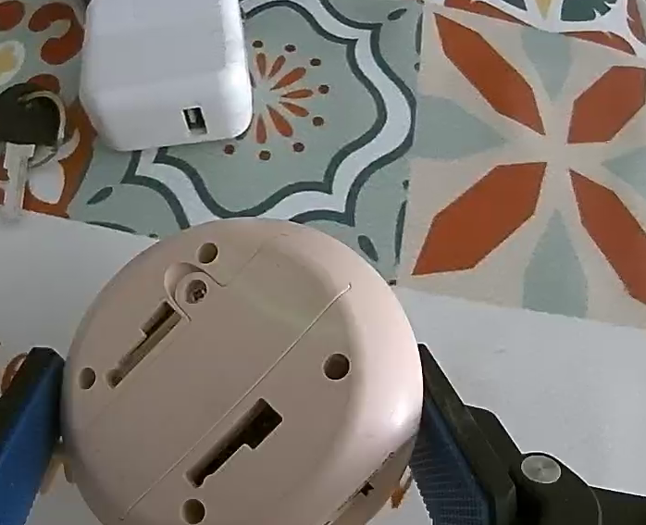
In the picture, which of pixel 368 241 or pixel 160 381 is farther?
pixel 368 241

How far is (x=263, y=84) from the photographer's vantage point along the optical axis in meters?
0.165

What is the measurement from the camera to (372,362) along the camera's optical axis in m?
0.092

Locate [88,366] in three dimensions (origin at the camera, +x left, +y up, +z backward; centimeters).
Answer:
(4.2, -2.0, -9.6)

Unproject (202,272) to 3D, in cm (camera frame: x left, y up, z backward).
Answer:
(2.2, -0.2, -10.2)

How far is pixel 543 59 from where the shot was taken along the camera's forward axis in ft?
0.573

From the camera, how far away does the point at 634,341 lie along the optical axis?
147 mm

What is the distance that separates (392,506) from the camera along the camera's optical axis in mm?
131

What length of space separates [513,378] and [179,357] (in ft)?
0.292

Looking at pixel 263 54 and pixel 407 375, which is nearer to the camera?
pixel 407 375

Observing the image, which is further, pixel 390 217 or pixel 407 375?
pixel 390 217

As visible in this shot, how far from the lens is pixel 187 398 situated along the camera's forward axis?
9.3cm

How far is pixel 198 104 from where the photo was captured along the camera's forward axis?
0.136 meters

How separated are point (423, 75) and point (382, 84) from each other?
0.046ft

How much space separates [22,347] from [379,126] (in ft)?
0.387

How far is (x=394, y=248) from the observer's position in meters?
0.151

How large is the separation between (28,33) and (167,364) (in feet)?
0.467

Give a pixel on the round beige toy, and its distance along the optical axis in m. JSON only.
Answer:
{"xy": [242, 390], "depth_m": 0.092}
